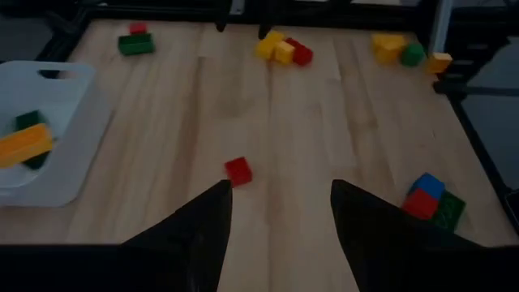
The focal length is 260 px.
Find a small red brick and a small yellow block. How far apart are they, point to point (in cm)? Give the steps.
Small red brick: pixel (420, 203), depth: about 33.7 cm
Small yellow block: pixel (27, 143), depth: about 33.2 cm
Difference across the image: about 51.0 cm
Depth difference = 33.7 - 33.2 = 0.5 cm
Distance = sqrt(difference across the image^2 + depth difference^2) = sqrt(51.0^2 + 0.5^2) = 51.0 cm
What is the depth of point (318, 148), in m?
0.415
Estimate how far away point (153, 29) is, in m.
0.565
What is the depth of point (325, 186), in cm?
37.9
